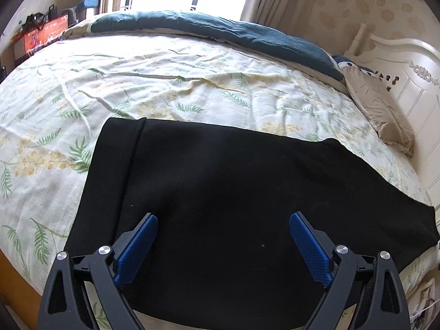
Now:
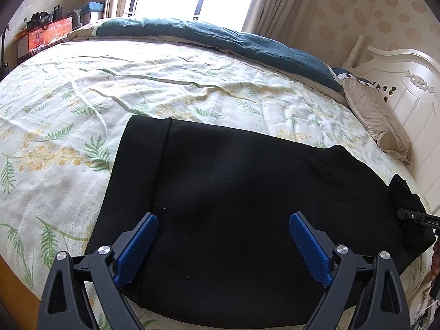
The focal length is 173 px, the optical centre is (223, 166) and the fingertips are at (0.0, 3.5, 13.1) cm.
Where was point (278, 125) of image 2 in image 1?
[266, 117]
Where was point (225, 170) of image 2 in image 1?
[197, 170]
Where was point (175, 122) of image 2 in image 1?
[148, 122]
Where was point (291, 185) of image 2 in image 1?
[272, 184]
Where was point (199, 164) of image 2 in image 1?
[171, 164]
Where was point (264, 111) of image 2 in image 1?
[252, 102]
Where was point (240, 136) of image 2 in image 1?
[213, 133]
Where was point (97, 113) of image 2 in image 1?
[83, 115]
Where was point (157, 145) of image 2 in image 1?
[127, 146]
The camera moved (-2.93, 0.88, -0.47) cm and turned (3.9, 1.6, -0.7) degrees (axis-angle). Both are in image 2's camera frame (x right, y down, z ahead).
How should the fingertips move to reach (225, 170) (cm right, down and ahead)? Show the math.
In image 1: (197, 170)
Lens distortion: small
Corrected for the turn = (197, 170) rotated by (-3.9, -1.6, 0.7) degrees = (192, 182)
Disparity in x = 192 − 225 = -33 px
Pixels from centre = 192 − 223 = -31 px
Depth = (focal length × move right − pixels from centre × move ahead) ÷ disparity = (173 × (-2.93) − (-31) × (-0.47)) ÷ (-33) = (-506.89 − 14.57) ÷ (-33) = -521.46 ÷ (-33) = 15.8 cm
Right of the camera = (x − centre x) × depth ÷ focal length = (225 − 223) × 15.8 ÷ 173 = 0.2 cm
Down from the camera = (y − centre y) × depth ÷ focal length = (170 − 166) × 15.8 ÷ 173 = 0.4 cm
Offset = (right, down, depth) − fingertips = (0.2, 0.4, 15.8) − (0.0, 3.5, 13.1) = (0.2, -3.1, 2.7) cm
Between the fingers? no
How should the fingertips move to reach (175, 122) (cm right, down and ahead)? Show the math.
In image 1: (148, 122)
Lens distortion: too large to triangulate
Depth by eye ≈ 16.1 cm
Right of the camera ≈ -4.8 cm
Down from the camera ≈ -4.2 cm
Offset = (right, down, depth) − fingertips = (-4.8, -4.2, 16.1) − (0.0, 3.5, 13.1) = (-4.8, -7.7, 3.0) cm
Between the fingers? no
